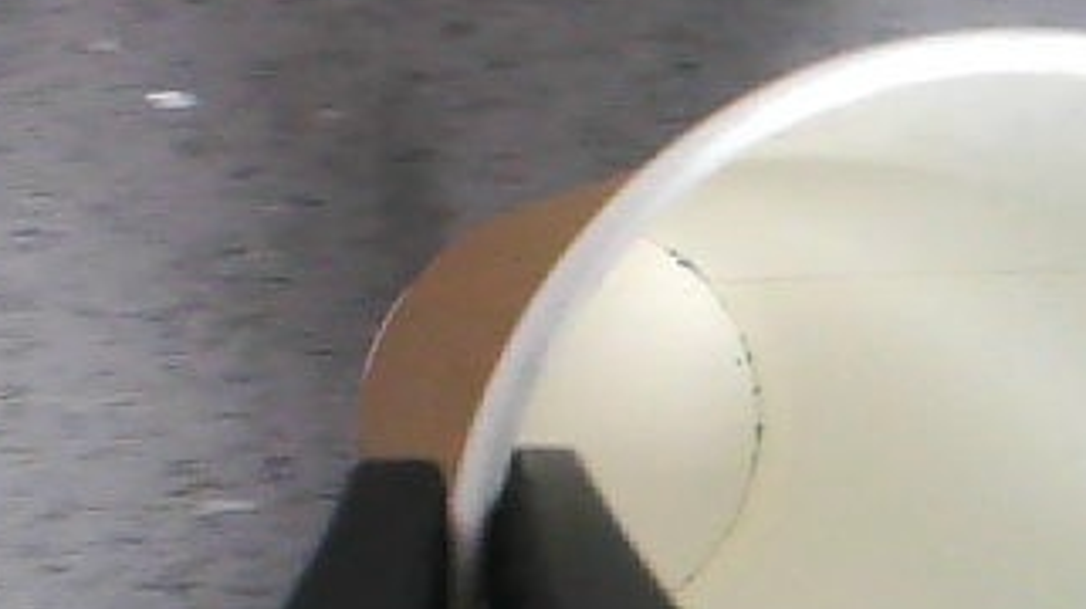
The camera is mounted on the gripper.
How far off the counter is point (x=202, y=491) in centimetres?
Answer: About 0.0 centimeters
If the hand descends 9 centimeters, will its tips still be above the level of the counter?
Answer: Yep
